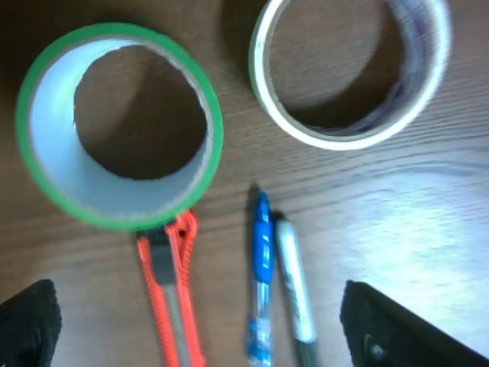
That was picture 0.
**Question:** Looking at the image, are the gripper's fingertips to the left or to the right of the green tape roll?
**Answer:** right

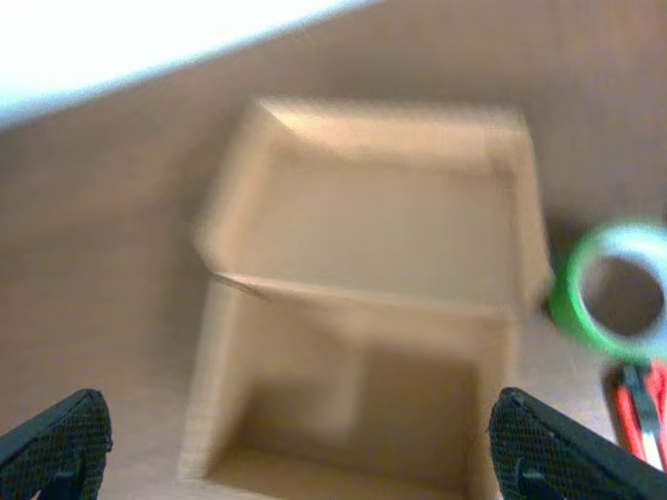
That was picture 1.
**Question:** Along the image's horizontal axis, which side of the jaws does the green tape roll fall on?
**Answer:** right

